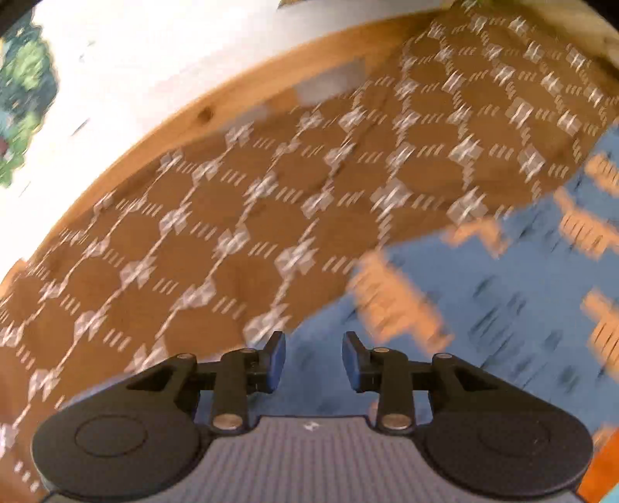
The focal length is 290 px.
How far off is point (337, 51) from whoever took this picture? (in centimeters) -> Roughly 38.1 centimeters.
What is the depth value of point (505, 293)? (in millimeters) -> Roughly 196 millimeters.
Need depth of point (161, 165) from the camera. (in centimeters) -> Roughly 38.8 centimeters.
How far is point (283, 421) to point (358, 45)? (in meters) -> Roughly 0.519 meters.
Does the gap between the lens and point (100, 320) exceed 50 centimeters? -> No.
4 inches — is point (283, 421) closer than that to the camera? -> Yes.
